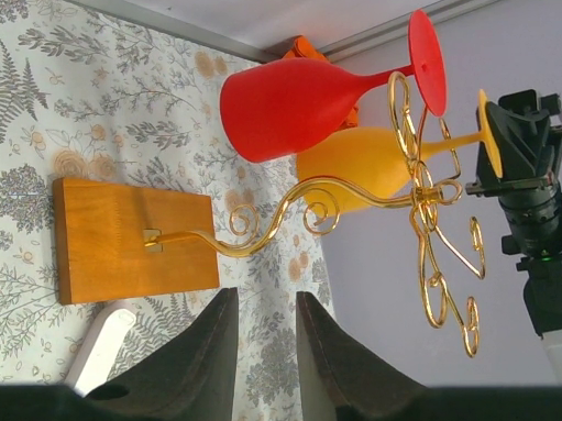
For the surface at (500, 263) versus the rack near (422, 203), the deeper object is the surface at (500, 263).
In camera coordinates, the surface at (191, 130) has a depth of 25.3 in.
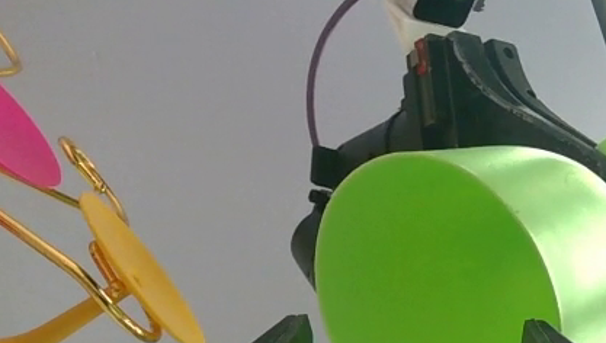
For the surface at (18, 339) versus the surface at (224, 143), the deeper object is the surface at (224, 143).
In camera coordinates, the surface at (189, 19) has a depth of 31.3 in.
